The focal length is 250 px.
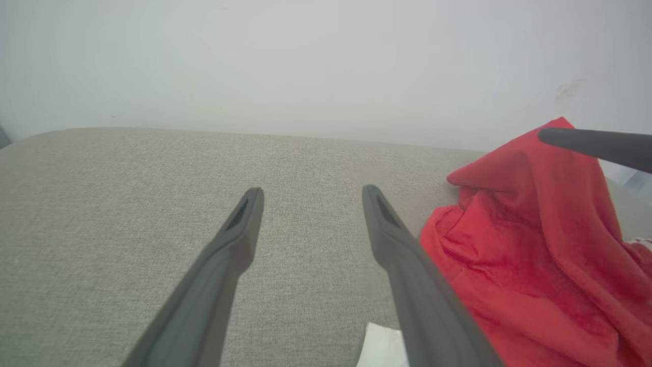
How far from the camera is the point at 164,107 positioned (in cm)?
54.1

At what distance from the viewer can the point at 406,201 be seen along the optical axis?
0.994 ft

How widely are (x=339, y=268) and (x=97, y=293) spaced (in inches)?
7.36

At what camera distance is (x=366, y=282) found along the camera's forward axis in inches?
8.36

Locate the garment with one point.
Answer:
(535, 229)

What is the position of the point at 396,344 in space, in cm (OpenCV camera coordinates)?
(5.3, 12.2, 17.8)

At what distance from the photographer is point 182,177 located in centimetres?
29.3

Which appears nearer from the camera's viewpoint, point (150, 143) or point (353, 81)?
point (150, 143)

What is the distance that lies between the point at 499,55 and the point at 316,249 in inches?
23.89

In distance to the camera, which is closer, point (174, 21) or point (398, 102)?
point (174, 21)

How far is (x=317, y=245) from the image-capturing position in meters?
0.235

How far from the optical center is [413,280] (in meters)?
0.065

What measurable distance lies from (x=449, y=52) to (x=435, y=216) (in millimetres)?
429

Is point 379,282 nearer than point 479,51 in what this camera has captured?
Yes

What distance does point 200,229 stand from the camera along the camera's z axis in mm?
235

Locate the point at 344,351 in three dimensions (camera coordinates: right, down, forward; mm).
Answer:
(14, 123, 172)

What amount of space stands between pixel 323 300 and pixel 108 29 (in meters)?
0.600

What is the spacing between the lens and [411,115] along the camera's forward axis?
0.607m
